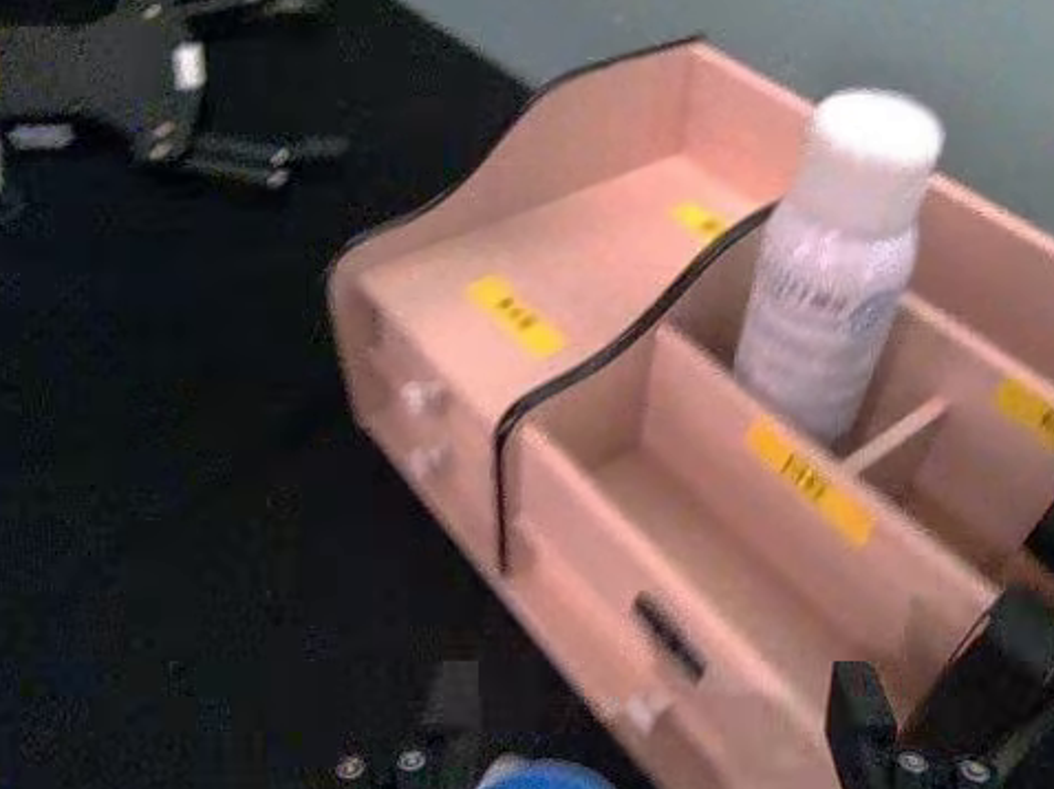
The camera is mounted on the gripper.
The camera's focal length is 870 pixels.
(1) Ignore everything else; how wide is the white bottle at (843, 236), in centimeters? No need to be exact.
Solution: 4 cm
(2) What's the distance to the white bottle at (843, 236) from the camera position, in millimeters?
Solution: 235 mm
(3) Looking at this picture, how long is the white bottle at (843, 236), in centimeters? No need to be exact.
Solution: 10 cm
